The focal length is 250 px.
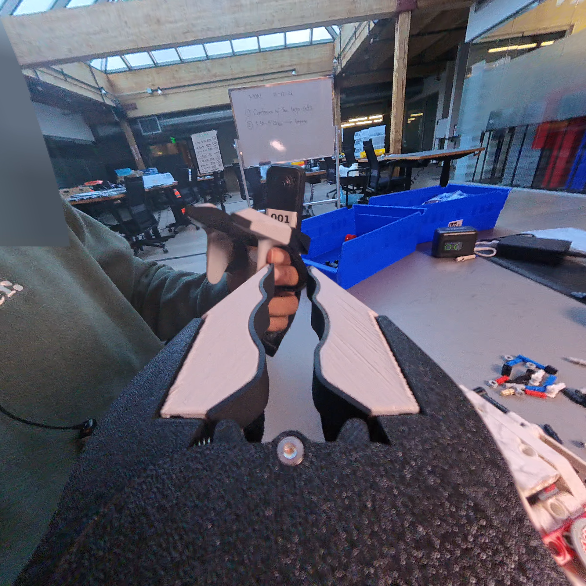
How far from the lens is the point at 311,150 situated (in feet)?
7.73

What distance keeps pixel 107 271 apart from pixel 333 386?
0.38 metres

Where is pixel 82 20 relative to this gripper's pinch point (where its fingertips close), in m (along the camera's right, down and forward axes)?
(-3.278, -4.227, 3.671)

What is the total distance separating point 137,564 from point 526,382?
35.1cm

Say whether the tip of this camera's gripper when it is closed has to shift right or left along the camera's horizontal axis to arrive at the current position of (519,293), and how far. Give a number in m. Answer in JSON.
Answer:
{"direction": "right", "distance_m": 0.366}

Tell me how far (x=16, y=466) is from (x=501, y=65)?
21.651 ft

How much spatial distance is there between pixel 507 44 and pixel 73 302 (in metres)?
6.58

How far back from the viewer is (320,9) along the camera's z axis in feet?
13.47

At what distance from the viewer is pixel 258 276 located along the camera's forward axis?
12.2 cm

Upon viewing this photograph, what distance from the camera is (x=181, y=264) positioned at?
2968mm

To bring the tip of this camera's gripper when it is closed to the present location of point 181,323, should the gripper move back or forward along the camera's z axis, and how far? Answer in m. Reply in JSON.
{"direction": "forward", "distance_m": 0.226}

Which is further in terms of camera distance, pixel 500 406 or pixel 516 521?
pixel 500 406

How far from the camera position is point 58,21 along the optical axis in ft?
12.27

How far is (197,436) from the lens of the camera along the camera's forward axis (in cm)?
5.8

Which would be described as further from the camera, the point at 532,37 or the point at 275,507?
the point at 532,37

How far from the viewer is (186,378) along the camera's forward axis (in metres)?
0.07

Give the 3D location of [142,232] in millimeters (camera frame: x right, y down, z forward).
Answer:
(-1997, -807, 3259)

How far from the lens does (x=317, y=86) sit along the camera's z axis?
212.1 centimetres

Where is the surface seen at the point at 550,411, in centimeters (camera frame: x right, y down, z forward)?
(24.0, 11.1, 23.0)

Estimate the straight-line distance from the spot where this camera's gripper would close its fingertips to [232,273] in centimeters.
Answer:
11.4

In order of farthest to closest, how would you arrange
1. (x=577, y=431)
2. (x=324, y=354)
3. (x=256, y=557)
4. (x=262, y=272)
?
(x=577, y=431) > (x=262, y=272) > (x=324, y=354) > (x=256, y=557)

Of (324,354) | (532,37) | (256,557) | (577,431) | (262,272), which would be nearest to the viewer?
(256,557)

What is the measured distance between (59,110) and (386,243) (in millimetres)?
7521

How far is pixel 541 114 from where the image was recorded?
142.59 inches

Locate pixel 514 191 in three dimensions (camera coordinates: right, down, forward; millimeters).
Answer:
(3589, -1647, 3990)

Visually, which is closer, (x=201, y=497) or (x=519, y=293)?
(x=201, y=497)

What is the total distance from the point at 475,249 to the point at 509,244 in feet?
0.19
